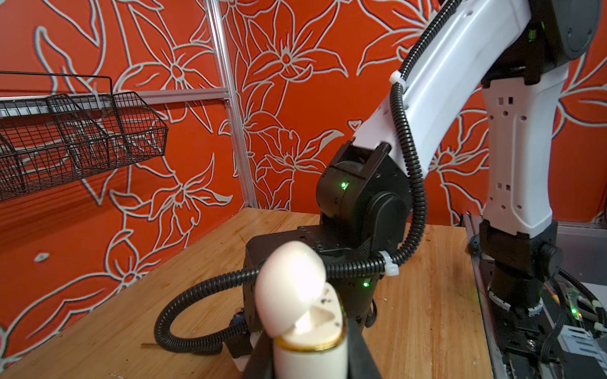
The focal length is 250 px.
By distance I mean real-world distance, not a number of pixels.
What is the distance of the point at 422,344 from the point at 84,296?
0.68 m

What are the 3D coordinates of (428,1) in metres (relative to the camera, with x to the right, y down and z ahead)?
(0.291, -0.407, 0.570)

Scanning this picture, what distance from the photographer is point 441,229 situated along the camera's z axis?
2.049 ft

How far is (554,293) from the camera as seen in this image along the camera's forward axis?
39.6 cm

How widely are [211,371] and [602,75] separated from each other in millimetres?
884

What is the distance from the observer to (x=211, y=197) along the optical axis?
848 millimetres

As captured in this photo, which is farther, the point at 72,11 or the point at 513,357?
the point at 72,11

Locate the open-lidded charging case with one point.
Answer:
[293,280]

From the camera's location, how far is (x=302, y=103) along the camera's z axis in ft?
2.58

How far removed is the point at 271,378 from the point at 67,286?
0.67m

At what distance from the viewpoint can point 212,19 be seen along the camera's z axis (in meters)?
0.80

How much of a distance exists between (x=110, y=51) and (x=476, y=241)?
35.18 inches

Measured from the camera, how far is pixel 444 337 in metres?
0.36

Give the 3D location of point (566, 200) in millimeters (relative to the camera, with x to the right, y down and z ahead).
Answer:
(628, 26, 576)

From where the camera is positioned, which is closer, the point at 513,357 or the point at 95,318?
the point at 513,357

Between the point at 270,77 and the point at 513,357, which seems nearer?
the point at 513,357

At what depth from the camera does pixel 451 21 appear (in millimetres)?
219

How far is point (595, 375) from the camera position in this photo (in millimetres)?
288
